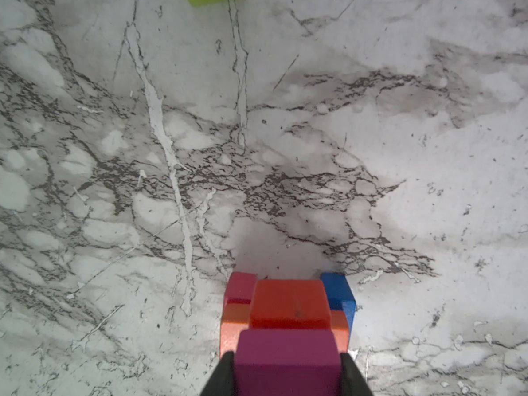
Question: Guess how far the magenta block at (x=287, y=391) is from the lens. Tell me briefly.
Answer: 0.082 metres, roughly.

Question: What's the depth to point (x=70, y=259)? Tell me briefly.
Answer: It's about 0.188 metres away.

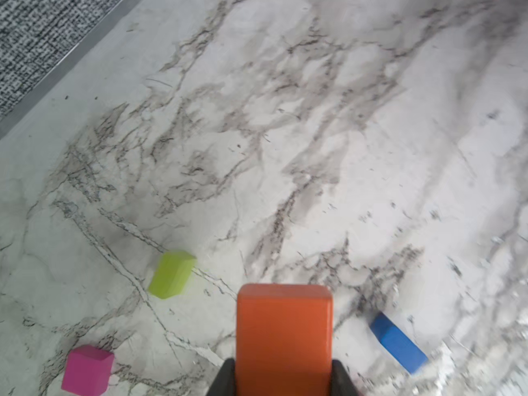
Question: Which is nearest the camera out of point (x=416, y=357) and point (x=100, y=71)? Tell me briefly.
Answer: It looks like point (x=416, y=357) is nearer.

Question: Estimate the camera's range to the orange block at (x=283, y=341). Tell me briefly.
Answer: It's 0.079 metres away.

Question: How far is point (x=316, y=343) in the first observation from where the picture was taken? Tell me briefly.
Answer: 0.087 metres from the camera.

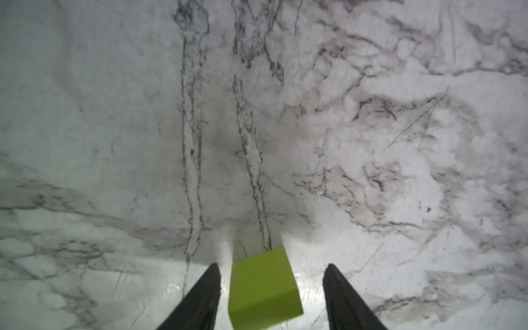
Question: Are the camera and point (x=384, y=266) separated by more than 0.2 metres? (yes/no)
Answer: no

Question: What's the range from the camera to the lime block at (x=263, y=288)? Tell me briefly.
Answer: Somewhere near 0.081 metres.

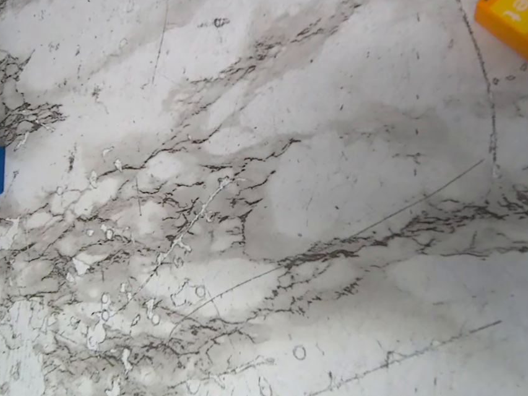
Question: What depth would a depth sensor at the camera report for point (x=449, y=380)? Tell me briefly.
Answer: Around 0.154 metres.

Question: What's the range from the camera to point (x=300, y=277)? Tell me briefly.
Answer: 0.179 metres.

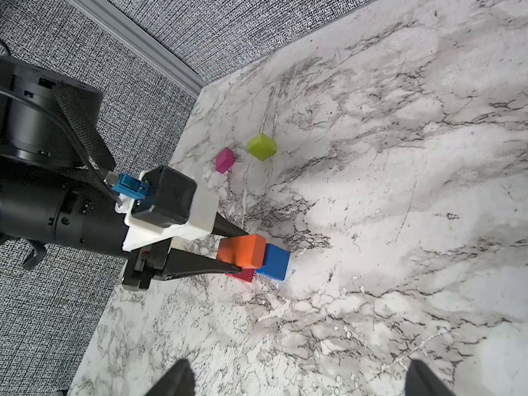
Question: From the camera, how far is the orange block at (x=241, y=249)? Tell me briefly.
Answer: It's 0.306 metres away.

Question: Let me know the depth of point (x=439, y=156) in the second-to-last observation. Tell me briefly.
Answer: I'd estimate 0.165 metres.

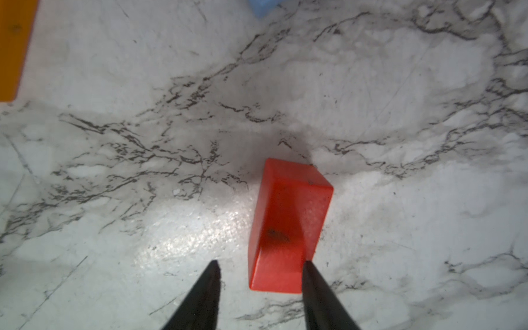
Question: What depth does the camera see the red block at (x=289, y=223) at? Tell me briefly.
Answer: Roughly 0.092 metres from the viewpoint.

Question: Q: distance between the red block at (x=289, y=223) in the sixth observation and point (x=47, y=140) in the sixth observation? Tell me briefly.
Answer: roughly 0.129 metres

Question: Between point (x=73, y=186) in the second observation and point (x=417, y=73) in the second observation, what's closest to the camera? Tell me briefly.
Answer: Should be point (x=417, y=73) in the second observation.

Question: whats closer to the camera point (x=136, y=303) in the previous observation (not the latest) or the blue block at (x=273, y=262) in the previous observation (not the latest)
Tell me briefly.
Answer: The blue block at (x=273, y=262) in the previous observation (not the latest).

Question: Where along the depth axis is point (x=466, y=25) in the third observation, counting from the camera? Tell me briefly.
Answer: Its depth is about 0.100 metres.

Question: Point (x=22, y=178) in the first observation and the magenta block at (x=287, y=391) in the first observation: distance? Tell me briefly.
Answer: They're about 0.187 metres apart.

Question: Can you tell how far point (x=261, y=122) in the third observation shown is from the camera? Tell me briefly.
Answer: About 0.093 metres.

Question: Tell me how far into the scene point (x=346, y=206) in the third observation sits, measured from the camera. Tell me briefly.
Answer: 0.108 metres from the camera.

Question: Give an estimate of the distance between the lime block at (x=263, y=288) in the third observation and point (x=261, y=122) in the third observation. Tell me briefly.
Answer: I'd say 0.072 metres.

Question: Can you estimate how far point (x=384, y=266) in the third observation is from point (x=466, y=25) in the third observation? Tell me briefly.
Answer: Best guess: 0.137 metres.

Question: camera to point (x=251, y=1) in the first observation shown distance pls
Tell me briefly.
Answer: Estimated at 0.157 metres.

